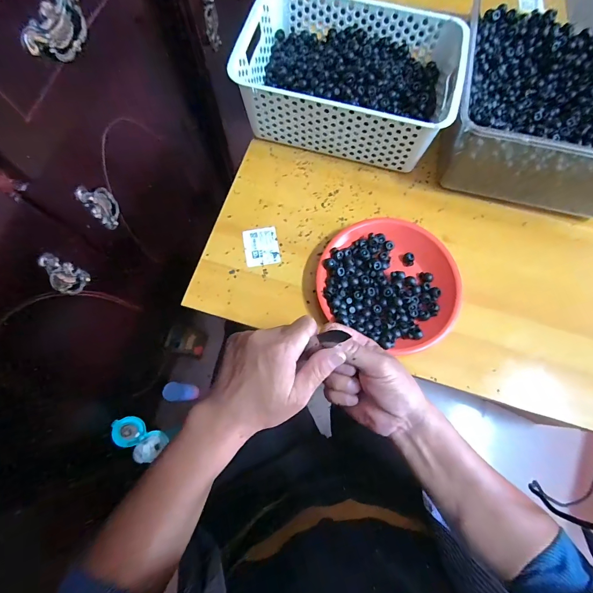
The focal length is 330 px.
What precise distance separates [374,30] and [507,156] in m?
0.288

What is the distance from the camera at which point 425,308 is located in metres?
0.456

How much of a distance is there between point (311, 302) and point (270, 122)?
0.922 feet

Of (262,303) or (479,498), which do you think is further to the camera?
(262,303)

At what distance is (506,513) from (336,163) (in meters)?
0.503

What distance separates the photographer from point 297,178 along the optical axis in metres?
0.533

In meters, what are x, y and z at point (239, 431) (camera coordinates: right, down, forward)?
(-0.051, 0.122, 0.297)

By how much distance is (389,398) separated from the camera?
1.002 feet

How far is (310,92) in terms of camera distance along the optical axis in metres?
0.525

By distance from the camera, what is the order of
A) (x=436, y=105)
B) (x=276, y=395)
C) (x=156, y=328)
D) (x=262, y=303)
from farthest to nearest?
(x=156, y=328)
(x=436, y=105)
(x=262, y=303)
(x=276, y=395)

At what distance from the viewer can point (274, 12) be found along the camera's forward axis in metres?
0.531

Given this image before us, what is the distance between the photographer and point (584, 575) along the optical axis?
27.8 centimetres

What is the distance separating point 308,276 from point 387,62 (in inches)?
14.07

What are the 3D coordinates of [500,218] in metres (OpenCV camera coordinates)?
(0.317, -0.120, 0.508)

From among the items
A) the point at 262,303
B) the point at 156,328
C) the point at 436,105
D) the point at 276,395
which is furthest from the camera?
the point at 156,328

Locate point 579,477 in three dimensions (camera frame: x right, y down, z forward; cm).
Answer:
(72.4, 46.4, 82.0)

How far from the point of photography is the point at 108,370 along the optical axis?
65.3 cm

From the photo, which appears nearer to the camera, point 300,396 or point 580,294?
point 300,396

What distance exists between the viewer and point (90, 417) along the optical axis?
24.01 inches

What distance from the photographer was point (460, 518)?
1.012 feet

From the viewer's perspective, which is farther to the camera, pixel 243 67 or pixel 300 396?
pixel 243 67

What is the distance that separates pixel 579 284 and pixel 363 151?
1.253 feet

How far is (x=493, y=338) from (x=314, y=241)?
0.960 ft
